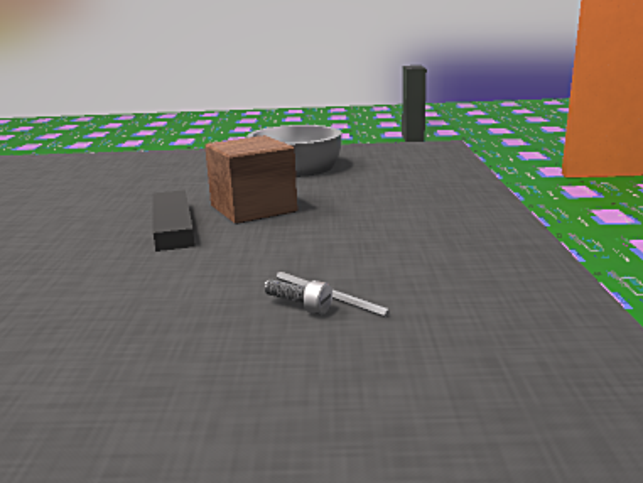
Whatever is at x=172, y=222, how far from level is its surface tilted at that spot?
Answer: 1°
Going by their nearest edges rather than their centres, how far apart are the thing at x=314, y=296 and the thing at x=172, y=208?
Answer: 91 mm
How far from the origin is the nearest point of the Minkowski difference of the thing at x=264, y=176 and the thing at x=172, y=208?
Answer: 17 mm
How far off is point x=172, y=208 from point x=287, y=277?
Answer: 127 mm
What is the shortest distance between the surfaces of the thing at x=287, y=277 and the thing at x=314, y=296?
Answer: 7 mm
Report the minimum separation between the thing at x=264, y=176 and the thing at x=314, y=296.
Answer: 117 mm
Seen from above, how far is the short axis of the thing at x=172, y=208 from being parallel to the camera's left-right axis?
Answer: 14°
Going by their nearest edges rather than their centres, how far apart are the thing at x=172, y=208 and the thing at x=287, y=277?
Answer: 75 mm
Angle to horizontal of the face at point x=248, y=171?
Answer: 90°
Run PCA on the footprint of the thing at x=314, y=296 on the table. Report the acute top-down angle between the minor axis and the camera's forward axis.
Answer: 29°
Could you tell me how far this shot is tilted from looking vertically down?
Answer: 69°
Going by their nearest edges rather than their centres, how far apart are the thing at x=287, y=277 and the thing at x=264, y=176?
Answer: 94 mm
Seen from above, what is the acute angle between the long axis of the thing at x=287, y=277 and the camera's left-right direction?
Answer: 42°
